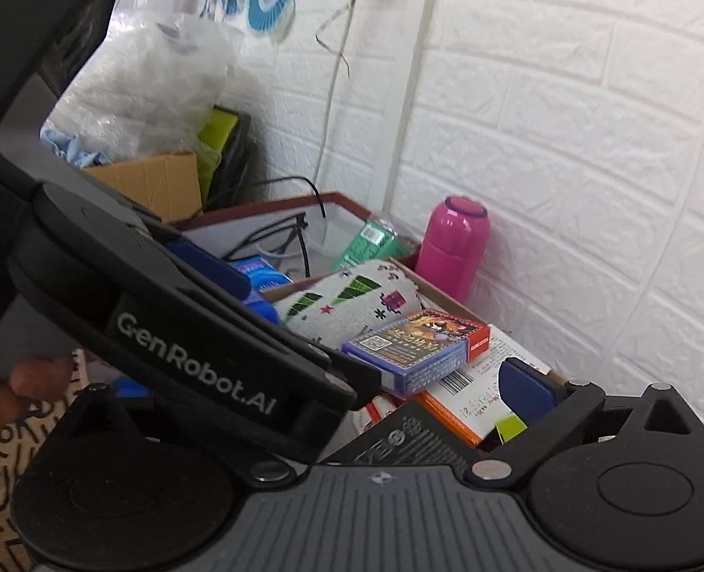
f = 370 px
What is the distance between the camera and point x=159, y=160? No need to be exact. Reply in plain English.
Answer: I'd estimate 57 centimetres.
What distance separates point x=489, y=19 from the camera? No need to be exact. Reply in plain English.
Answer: Somewhere near 31 centimetres.
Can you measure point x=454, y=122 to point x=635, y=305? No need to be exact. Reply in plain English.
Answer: Looks like 27 centimetres.
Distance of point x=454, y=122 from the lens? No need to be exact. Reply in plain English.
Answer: I'd say 39 centimetres.
